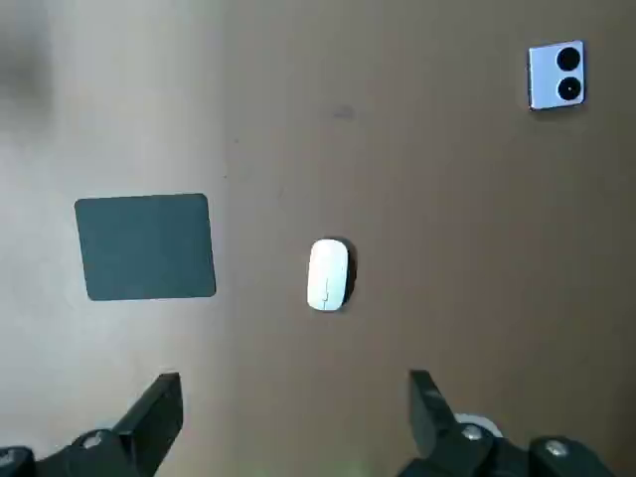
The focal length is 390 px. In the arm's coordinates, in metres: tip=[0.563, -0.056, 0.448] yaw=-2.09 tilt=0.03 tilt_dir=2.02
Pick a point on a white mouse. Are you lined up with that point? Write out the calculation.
White mouse: pixel (330, 253)
Going straight down, the gripper lands at: (319, 236)
Gap right in the picture ≈ 0.017 m
Gap up in the picture ≈ -0.025 m
Picture right, in the arm's axes = (cos(yaw), sin(yaw)) = (cos(-2.09), sin(-2.09)) = (-0.496, -0.868)
Picture up, in the arm's axes = (-sin(yaw), cos(yaw)) = (0.868, -0.496)
Move = gap right * picture right + gap up * picture up = 0.017 * (-0.496, -0.868) + (-0.025) * (0.868, -0.496) = (-0.030, -0.002) m
Goal = tip + move = (0.563, -0.056) + (-0.030, -0.002) = (0.533, -0.058) m
Length of the move = sqrt((-0.030)^2 + (-0.002)^2) = 0.030 m
Lined up (within 0.02 m)? 0.030 >= 0.02, so no
